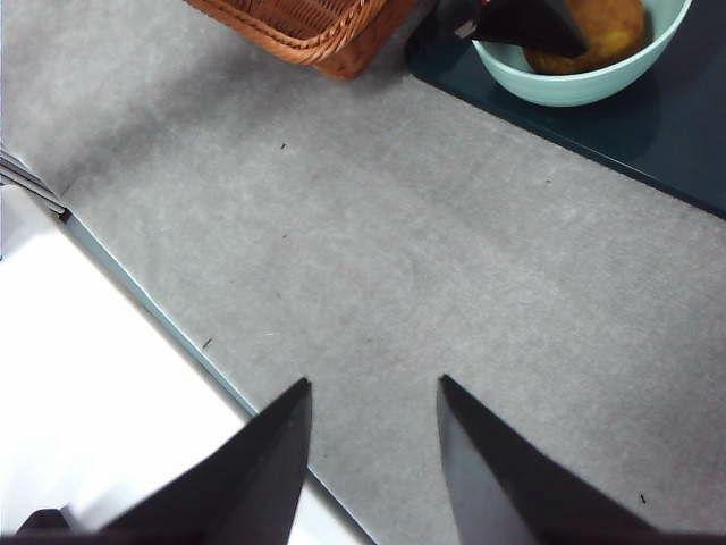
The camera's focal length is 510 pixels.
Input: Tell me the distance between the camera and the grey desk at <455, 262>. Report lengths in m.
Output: Approx. 0.318 m.
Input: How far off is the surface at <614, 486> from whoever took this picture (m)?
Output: Approx. 0.252 m.
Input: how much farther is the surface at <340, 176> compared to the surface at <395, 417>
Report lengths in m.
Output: Approx. 0.071 m.
